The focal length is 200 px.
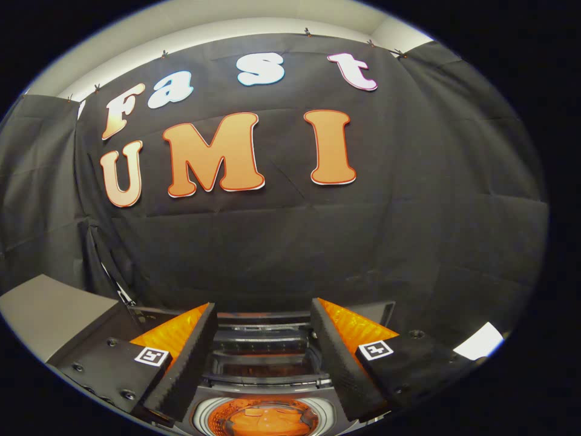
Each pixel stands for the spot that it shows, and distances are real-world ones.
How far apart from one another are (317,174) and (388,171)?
0.302m

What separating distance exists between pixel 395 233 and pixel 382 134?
18.35 inches

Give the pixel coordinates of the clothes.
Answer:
(265, 421)

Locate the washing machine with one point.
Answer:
[262, 375]

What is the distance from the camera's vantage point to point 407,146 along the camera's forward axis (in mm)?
674

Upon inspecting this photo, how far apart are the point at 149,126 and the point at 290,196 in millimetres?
709

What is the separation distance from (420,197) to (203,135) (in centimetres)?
92.6

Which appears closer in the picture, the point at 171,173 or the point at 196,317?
the point at 196,317

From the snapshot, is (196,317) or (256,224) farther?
(256,224)

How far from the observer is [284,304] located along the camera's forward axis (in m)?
0.759

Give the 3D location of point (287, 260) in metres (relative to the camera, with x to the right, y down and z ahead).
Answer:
(-0.008, 0.181, 0.722)

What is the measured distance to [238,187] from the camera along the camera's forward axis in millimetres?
660

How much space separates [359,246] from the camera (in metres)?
0.730

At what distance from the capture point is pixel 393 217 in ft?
2.344

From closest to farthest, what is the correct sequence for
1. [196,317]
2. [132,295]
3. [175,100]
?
1. [196,317]
2. [175,100]
3. [132,295]

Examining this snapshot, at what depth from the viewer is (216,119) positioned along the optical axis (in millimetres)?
610

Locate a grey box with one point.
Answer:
[51,312]

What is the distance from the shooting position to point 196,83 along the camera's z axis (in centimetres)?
57.0

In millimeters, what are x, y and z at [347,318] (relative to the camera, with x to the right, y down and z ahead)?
(42, 77, 113)

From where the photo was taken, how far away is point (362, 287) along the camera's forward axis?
0.768m

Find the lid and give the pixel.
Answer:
[262,339]
